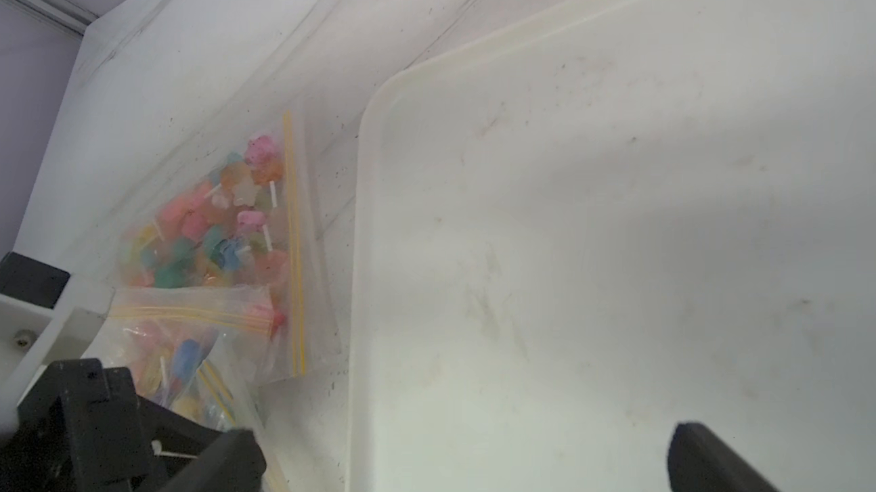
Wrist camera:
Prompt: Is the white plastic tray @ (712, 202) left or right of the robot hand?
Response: Right

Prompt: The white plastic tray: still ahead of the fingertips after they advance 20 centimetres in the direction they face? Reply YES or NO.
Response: NO

